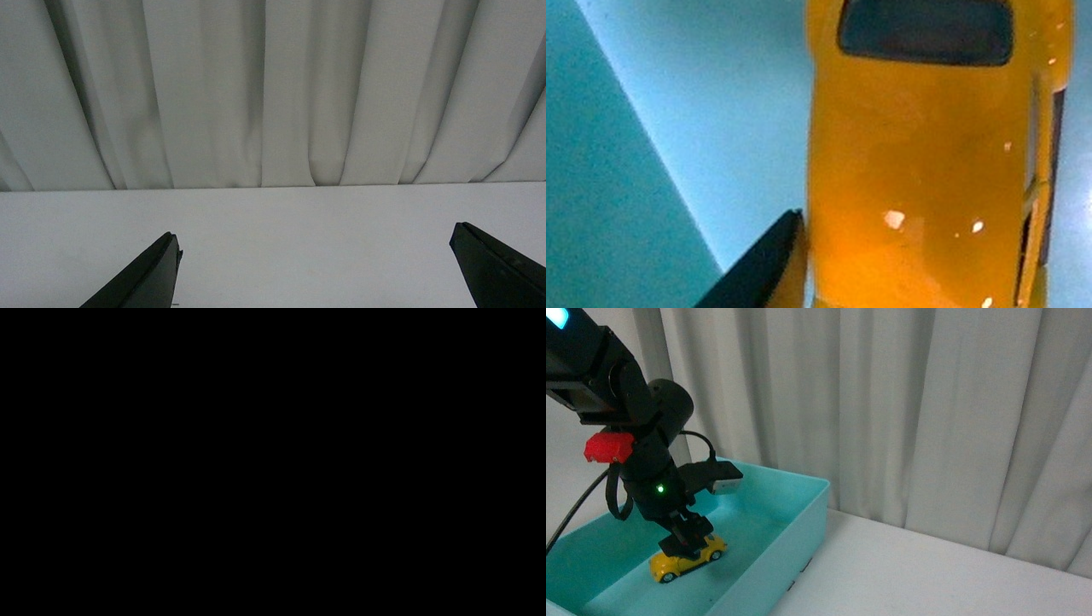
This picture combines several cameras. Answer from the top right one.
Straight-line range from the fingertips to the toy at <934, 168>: 0.6 in.
